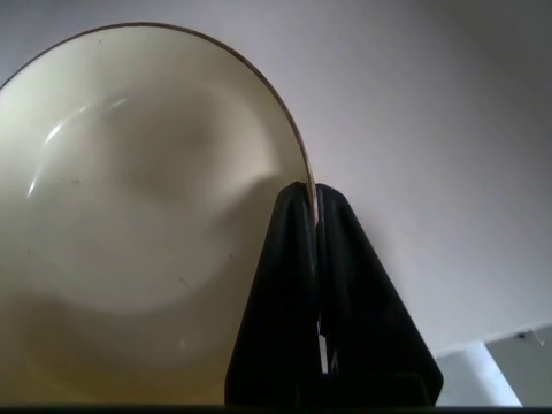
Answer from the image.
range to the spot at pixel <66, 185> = 6.9 in
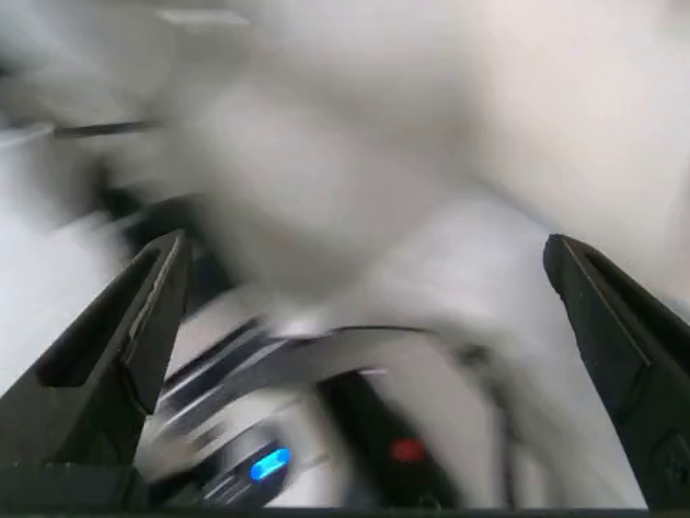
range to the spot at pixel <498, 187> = 32.8 in
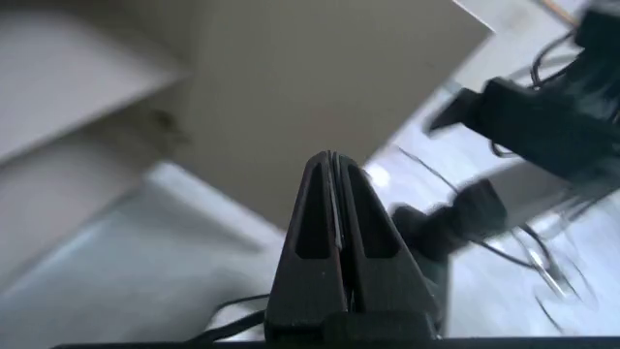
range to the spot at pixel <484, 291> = 54.1 in
